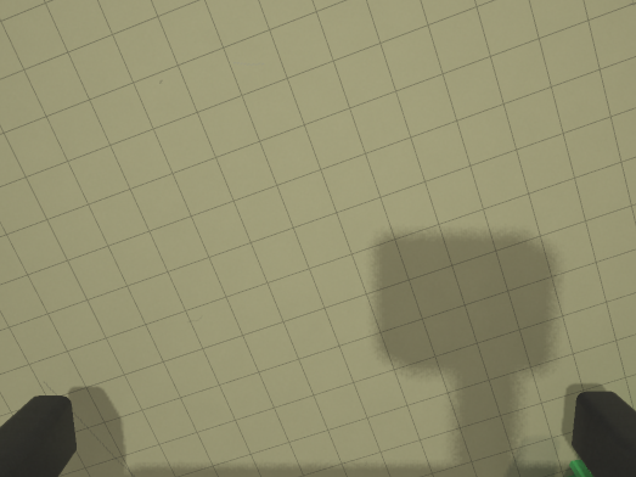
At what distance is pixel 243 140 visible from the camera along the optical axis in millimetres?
123

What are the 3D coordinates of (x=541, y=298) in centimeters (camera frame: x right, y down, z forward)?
(5.0, 1.3, 13.2)

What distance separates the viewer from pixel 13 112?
12.2 cm

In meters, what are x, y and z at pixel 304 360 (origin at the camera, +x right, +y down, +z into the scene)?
(-0.003, 0.028, 0.137)

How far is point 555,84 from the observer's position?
11.9cm

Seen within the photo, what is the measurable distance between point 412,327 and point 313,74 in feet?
0.197

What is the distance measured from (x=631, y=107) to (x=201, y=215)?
0.304 ft

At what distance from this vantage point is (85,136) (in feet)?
0.405

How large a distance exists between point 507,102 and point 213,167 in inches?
2.46

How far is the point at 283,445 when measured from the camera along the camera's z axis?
0.144 metres

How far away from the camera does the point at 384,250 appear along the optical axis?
5.10 inches

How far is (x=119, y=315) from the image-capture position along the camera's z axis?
13.5cm

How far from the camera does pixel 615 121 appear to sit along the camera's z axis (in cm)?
12.1

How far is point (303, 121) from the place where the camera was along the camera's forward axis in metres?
0.122

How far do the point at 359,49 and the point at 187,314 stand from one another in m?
0.069

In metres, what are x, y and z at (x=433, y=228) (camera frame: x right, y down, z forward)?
(0.025, -0.002, 0.128)

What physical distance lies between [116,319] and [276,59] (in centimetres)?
6.8
